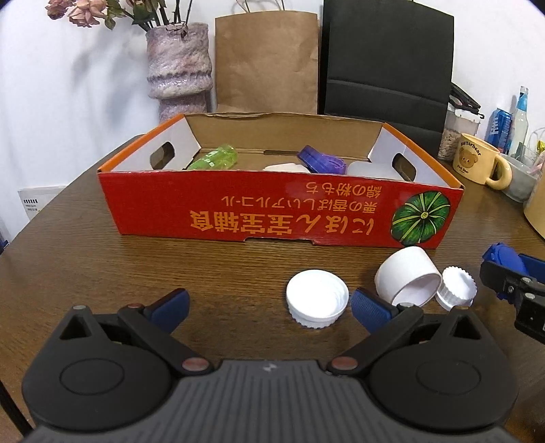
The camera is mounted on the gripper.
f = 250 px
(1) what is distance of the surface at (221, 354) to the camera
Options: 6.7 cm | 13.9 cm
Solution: 13.9 cm
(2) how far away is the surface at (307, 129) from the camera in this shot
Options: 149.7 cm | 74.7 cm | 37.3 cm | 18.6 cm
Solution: 37.3 cm
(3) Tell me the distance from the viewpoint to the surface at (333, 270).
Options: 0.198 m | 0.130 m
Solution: 0.198 m
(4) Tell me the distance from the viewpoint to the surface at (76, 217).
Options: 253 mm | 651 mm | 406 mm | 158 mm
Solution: 253 mm
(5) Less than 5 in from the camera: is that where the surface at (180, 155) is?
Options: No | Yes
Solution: No
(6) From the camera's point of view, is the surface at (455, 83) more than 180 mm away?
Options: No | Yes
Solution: Yes
